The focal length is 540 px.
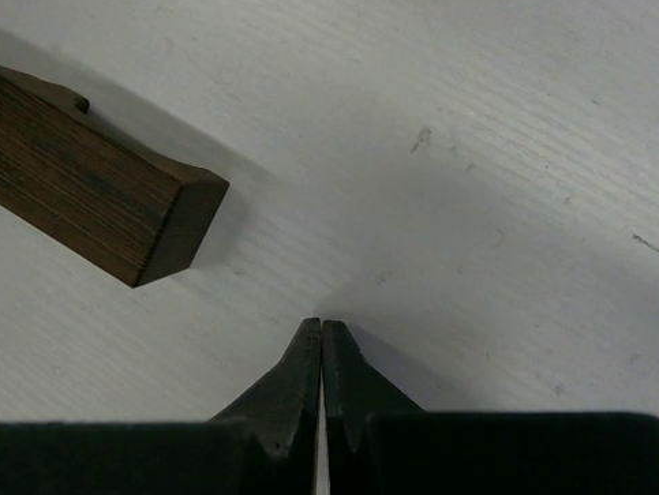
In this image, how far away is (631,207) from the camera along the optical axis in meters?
0.134

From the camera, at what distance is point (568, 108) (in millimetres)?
134

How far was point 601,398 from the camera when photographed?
0.141 m

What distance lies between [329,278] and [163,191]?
0.166ft

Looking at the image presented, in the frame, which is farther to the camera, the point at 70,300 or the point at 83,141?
the point at 70,300

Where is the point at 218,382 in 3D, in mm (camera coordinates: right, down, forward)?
(-33, 40, 159)

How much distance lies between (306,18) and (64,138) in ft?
0.226

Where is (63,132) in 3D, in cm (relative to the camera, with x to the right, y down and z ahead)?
(-6.5, -2.8, 13.0)

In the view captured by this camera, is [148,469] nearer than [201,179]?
Yes

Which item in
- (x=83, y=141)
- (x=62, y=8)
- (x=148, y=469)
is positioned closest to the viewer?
(x=148, y=469)

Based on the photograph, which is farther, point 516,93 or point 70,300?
point 70,300

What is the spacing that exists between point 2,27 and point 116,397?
0.384ft

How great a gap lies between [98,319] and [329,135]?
0.293 ft

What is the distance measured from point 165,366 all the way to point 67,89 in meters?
0.087

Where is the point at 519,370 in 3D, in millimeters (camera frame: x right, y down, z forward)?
(51, 33, 144)

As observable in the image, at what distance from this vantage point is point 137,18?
0.499 ft

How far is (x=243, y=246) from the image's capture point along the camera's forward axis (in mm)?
154

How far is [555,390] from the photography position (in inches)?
5.61

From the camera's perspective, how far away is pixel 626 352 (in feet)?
0.452

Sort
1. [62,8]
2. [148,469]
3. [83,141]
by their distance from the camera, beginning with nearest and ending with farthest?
[148,469]
[83,141]
[62,8]

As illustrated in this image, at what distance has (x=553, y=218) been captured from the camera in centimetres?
13.7

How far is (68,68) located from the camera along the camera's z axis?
15.8cm

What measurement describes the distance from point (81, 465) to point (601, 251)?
0.134 m
